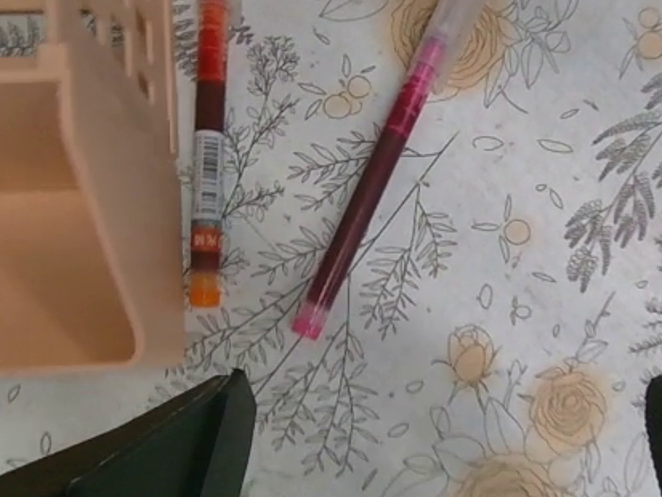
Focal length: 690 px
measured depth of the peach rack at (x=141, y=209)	8.1 in
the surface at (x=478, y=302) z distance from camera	9.2 in
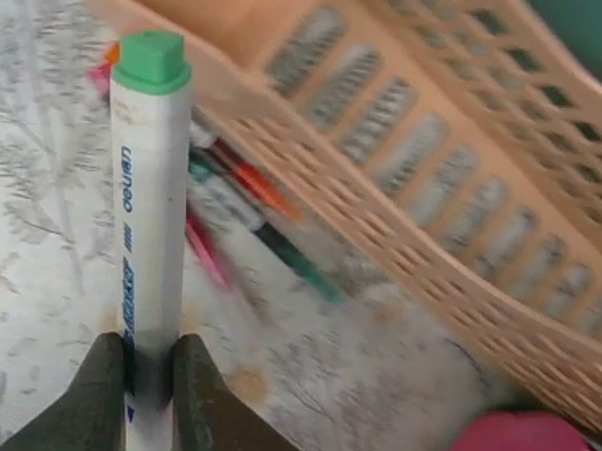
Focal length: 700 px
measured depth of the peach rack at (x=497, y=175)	14.5 in
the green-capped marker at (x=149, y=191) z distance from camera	4.4 in
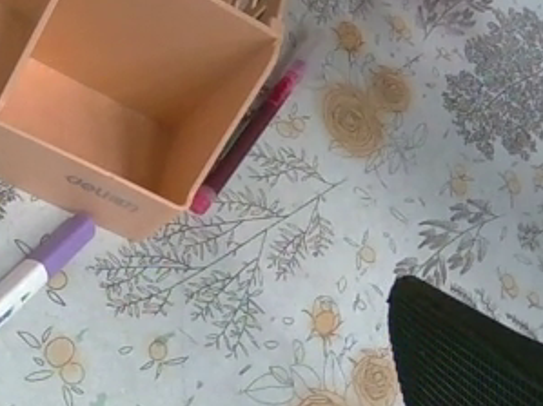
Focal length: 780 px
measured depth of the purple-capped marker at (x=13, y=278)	11.5 in
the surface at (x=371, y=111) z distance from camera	17.7 in
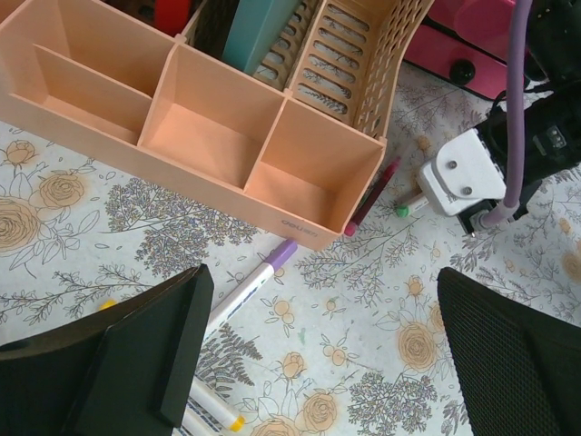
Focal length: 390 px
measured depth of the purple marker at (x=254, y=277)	12.0 in
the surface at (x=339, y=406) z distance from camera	11.6 in
